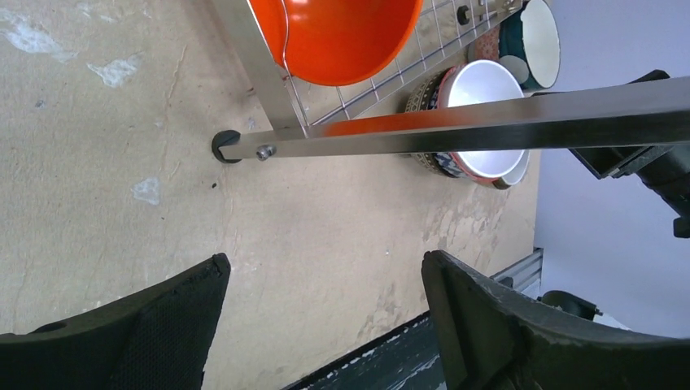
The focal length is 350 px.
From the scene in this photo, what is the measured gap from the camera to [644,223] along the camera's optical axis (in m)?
0.660

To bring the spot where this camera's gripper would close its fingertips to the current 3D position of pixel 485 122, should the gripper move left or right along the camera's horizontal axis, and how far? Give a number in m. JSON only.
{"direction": "right", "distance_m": 0.052}

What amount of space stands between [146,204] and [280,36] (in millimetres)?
132

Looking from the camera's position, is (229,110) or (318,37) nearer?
(318,37)

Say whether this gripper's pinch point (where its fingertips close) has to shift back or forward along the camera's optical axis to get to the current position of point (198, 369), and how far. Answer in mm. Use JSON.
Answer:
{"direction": "back", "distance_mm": 31}

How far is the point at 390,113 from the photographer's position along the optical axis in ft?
1.224

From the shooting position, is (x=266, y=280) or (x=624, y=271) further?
(x=624, y=271)

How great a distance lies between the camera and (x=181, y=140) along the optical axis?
225mm

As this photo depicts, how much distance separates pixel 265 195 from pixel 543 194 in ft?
2.324

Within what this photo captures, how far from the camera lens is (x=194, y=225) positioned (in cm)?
23.6

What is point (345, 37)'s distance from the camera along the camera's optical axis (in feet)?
0.693

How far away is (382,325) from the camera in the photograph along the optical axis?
1.314 feet

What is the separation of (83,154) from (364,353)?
12.39 inches

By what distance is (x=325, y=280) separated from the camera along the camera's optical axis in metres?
0.329

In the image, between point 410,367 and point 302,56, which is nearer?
point 302,56

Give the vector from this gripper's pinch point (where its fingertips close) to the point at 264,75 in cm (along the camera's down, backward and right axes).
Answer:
(-9.2, -4.1, -3.9)

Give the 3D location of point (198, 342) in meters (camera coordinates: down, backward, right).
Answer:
(0.049, -0.118, -0.051)

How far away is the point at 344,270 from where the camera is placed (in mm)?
347

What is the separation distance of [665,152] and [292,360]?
0.380 meters

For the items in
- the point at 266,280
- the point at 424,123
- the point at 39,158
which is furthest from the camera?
the point at 266,280

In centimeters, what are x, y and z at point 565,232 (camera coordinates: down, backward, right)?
(7.5, -75.9, 47.2)

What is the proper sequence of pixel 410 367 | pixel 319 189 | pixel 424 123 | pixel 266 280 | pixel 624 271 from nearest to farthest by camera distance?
pixel 424 123, pixel 266 280, pixel 319 189, pixel 410 367, pixel 624 271

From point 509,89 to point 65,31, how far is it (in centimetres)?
35.0

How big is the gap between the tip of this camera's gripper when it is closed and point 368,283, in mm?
238

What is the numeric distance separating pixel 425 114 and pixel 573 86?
0.756 metres

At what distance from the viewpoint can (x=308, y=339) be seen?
32.1 centimetres

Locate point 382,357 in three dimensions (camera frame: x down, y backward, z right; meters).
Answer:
(0.183, -0.400, 0.036)
